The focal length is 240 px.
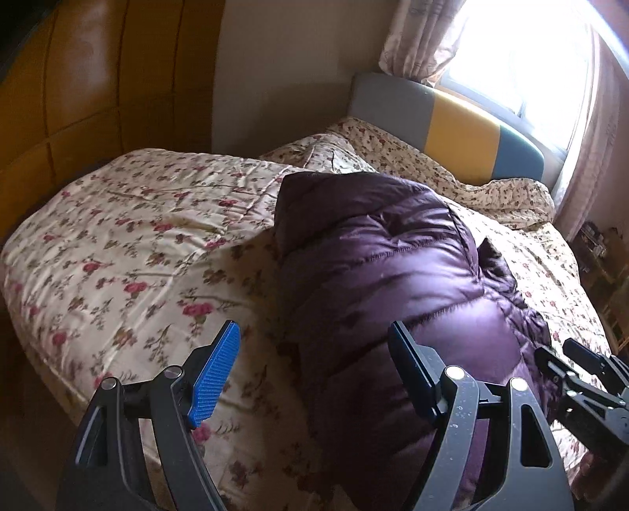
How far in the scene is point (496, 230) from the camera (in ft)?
1.654

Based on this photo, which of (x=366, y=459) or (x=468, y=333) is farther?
(x=468, y=333)

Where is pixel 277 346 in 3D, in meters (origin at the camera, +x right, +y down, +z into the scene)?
(-0.032, 0.073, 0.201)

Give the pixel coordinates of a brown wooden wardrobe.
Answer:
(79, 86)

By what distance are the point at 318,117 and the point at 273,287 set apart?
1.335 m

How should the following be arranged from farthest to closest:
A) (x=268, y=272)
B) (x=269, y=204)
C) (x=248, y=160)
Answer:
(x=248, y=160)
(x=269, y=204)
(x=268, y=272)

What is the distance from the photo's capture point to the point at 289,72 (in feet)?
3.625

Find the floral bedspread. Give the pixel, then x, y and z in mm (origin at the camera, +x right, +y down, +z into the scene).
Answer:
(137, 244), at (-246, -26, 272)

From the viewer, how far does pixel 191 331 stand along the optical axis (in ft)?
0.641

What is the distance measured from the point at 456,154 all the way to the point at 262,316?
1.110m

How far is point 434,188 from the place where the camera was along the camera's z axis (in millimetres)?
945

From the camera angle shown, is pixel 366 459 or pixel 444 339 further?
pixel 444 339

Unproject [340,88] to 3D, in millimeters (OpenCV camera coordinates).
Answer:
(145, -983, 1109)

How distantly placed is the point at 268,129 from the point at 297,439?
1599 millimetres

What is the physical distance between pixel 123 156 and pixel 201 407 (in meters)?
0.764

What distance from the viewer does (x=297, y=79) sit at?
112.4 centimetres

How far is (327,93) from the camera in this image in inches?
45.02

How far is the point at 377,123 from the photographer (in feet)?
3.041

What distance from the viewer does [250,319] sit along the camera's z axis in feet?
0.714
